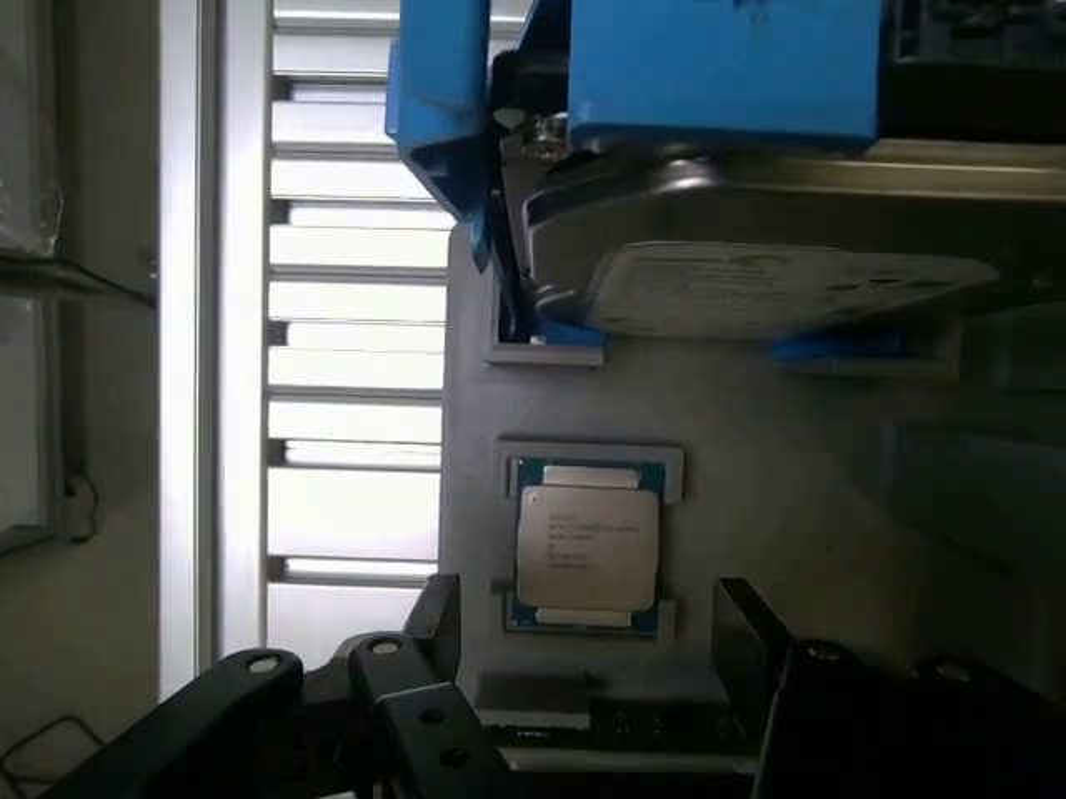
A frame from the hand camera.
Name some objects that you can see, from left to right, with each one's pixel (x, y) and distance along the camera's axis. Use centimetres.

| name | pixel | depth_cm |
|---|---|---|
| computer CPU chip | [578, 548] | 19.8 |
| metal hard drive | [720, 243] | 8.6 |

